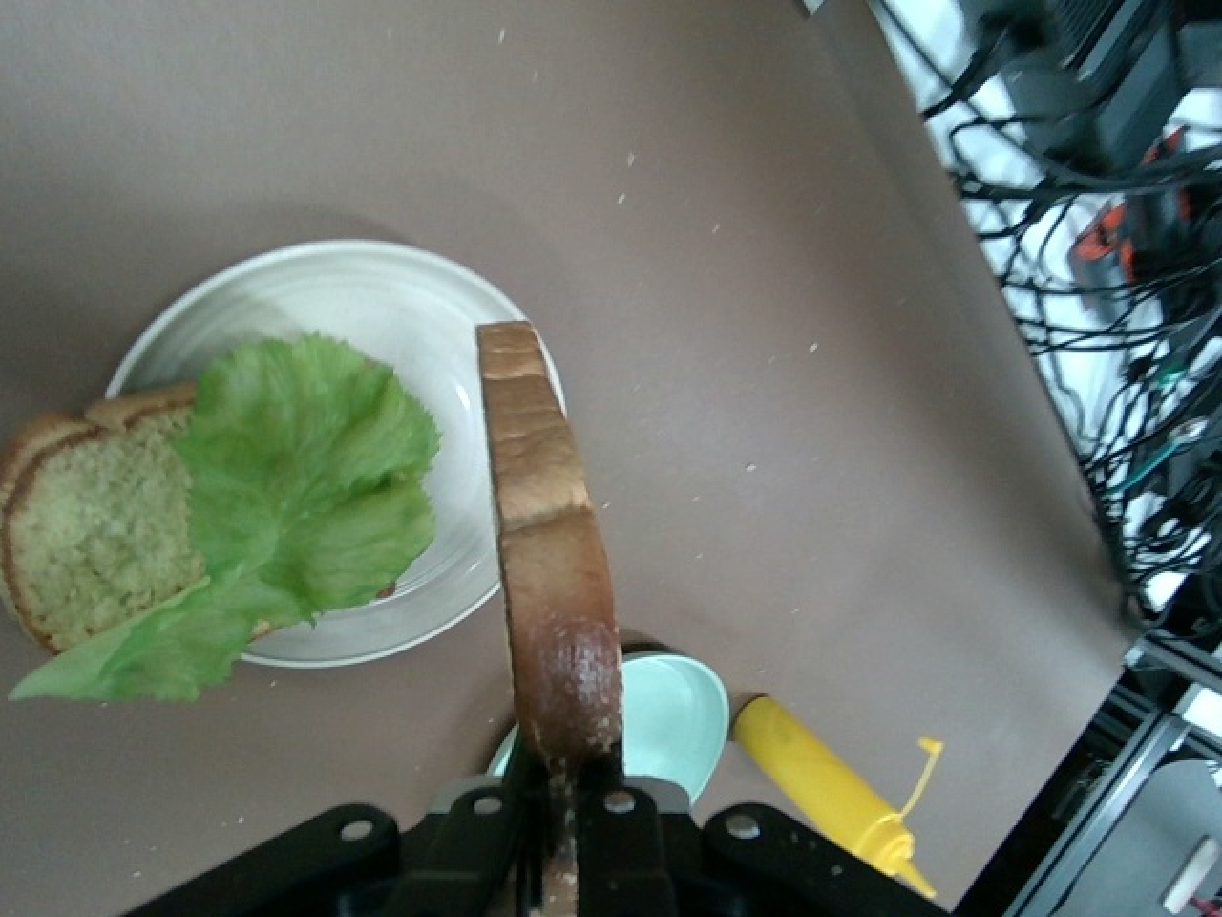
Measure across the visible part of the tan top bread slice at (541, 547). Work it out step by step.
Real size ≈ 1.8 cm
Edges: (501, 552), (600, 542)
Size in pixels = √((600 - 501)² + (552 - 542)²) = 100 px
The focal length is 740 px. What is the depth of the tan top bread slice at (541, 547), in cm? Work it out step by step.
Distance = focal length × real size / size in pixels = 740 × 1.8 / 100 = 13.3 cm
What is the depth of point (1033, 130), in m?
0.510
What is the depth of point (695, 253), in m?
0.409
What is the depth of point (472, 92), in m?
0.314
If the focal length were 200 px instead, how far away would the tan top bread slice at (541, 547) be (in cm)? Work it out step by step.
Distance = focal length × real size / size in pixels = 200 × 1.8 / 100 = 3.6 cm
